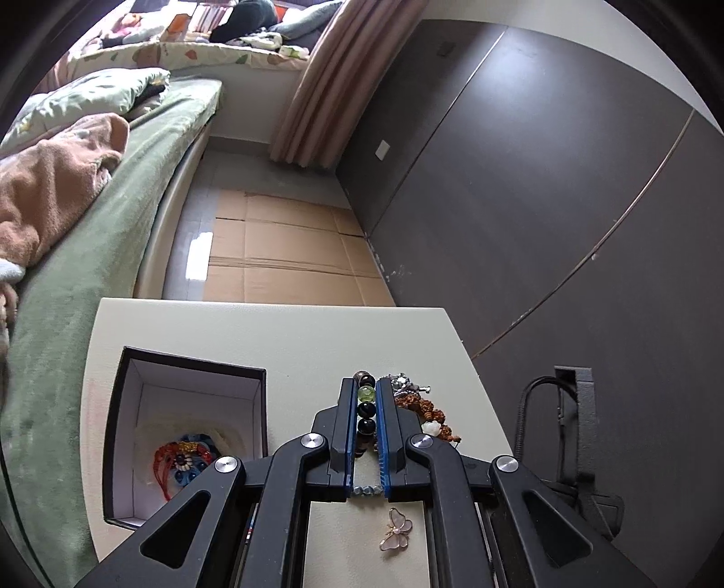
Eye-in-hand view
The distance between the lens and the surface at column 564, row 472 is 0.115 m.
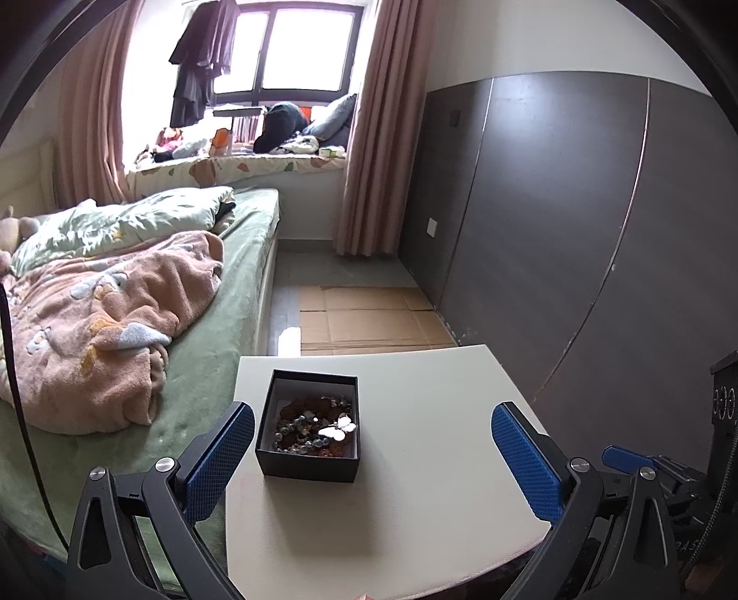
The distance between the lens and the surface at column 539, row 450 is 0.073 m.
